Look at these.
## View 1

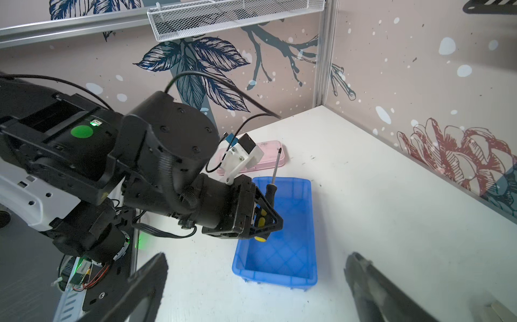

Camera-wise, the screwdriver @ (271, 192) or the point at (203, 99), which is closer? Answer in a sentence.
I'd say the screwdriver @ (271, 192).

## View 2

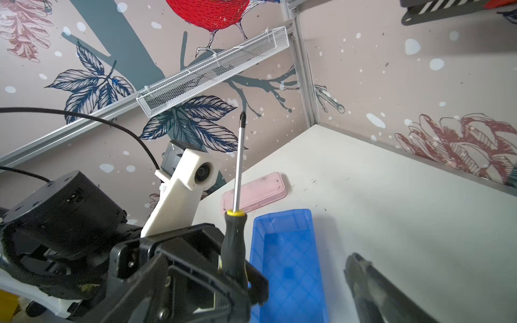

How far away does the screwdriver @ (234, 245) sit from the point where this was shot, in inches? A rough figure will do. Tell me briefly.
5 inches from the camera.

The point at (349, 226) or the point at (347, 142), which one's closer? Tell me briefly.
The point at (349, 226), it seems.

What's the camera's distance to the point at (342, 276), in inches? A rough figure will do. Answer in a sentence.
That's 13 inches.

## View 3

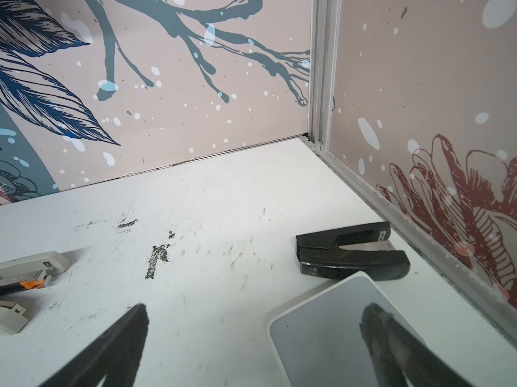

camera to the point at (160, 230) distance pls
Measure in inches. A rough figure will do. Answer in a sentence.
I'd estimate 12 inches.

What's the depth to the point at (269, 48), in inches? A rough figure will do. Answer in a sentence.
It's about 17 inches away.

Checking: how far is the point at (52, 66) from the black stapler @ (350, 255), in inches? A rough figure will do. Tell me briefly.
Estimated: 20 inches.

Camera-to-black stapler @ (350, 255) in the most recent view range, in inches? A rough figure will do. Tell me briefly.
Close to 8 inches.

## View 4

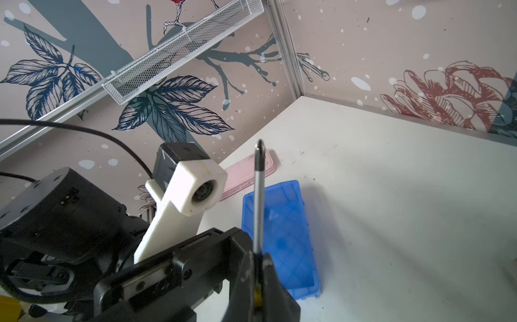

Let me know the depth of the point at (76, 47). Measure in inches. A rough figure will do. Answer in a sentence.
It's about 17 inches away.

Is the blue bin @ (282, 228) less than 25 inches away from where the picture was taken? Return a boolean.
true

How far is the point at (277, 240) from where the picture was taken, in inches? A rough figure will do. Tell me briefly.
Maybe 15 inches.

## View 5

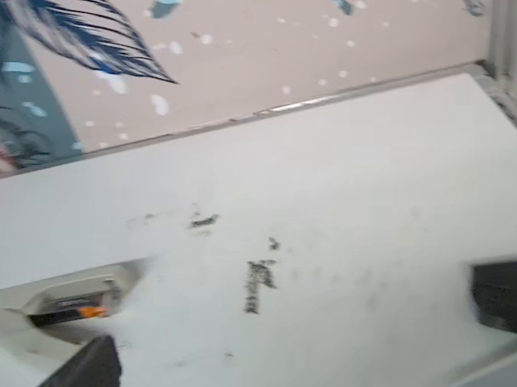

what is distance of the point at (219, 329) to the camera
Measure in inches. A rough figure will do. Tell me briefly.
Around 14 inches.

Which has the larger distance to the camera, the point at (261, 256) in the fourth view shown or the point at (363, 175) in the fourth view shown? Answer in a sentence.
The point at (363, 175) in the fourth view shown is further away.

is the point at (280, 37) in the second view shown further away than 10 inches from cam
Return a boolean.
true

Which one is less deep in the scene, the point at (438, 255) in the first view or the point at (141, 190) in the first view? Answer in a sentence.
The nearer one is the point at (141, 190) in the first view.

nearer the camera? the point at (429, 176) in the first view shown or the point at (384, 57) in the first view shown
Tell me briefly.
the point at (429, 176) in the first view shown

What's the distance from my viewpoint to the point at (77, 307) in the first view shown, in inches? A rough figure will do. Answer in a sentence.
I'd estimate 13 inches.

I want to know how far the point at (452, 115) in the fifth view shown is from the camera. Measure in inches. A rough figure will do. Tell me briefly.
Around 18 inches.

